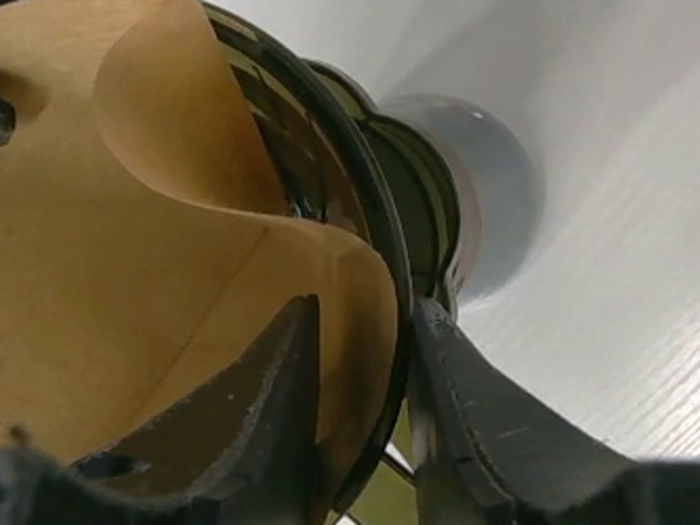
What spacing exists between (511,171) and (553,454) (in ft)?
0.817

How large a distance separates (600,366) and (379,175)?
0.200 meters

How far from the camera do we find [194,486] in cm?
7.0

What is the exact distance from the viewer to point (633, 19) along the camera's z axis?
29.6cm

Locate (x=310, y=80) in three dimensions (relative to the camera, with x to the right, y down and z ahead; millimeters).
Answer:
(-8, -33, 149)

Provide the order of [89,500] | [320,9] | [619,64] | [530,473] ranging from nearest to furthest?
[89,500] < [530,473] < [619,64] < [320,9]

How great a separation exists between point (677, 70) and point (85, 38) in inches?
8.93

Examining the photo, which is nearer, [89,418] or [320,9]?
[89,418]

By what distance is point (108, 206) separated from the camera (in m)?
0.158

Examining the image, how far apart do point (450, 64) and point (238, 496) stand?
0.276 meters

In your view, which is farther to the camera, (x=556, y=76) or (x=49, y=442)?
(x=556, y=76)

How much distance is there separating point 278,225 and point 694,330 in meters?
0.212

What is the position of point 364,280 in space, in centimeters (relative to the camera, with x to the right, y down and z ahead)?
(0.2, 0.3, 14.1)

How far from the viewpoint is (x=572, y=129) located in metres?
0.309

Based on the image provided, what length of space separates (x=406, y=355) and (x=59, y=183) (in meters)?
0.074

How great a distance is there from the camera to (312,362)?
0.407ft

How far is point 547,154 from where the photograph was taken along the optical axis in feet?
1.027

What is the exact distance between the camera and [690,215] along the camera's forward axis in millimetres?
299

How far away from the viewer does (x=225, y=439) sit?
8.6 cm

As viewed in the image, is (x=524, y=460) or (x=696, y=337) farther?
(x=696, y=337)

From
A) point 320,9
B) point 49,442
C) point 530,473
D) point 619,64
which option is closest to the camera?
point 530,473

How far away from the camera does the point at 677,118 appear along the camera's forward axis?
29.6cm

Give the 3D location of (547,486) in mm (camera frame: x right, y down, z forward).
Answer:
(16, 19, 70)
